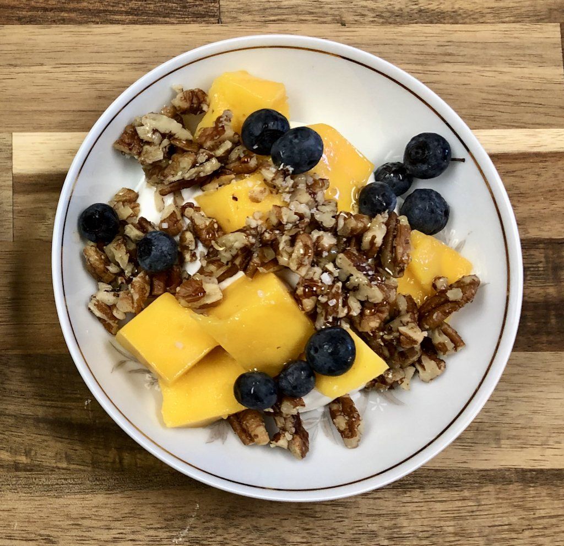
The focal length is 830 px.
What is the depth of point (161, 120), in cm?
27.8
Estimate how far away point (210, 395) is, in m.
0.271
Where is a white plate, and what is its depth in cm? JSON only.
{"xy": [380, 137], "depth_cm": 29.7}
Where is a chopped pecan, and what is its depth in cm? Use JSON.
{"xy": [396, 245], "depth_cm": 27.3}
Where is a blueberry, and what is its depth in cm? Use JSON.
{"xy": [298, 149], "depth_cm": 26.6}
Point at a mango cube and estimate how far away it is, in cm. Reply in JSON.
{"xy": [259, 324], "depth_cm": 26.3}
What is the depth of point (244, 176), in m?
0.281
